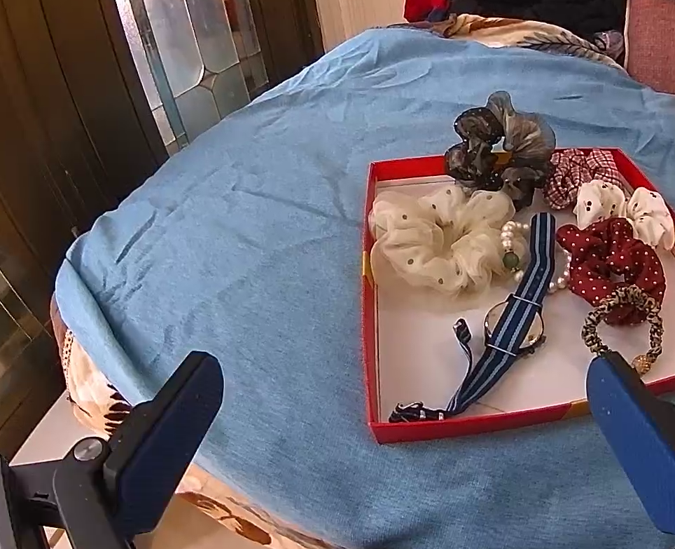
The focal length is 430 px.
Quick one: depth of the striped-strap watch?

26.4 cm

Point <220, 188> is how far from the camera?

48.2 cm

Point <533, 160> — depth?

32.5 cm

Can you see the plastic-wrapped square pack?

no

